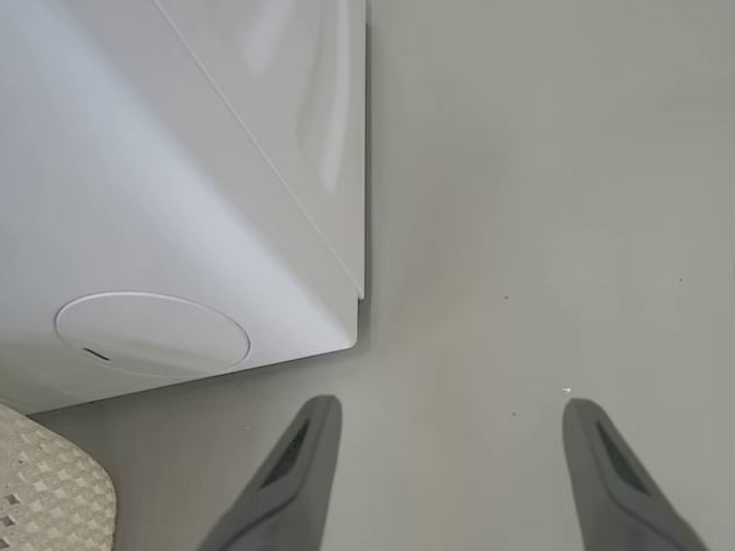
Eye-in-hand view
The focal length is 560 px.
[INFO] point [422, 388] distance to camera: 13.7 inches
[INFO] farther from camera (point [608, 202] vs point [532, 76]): point [532, 76]
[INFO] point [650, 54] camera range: 16.5 inches
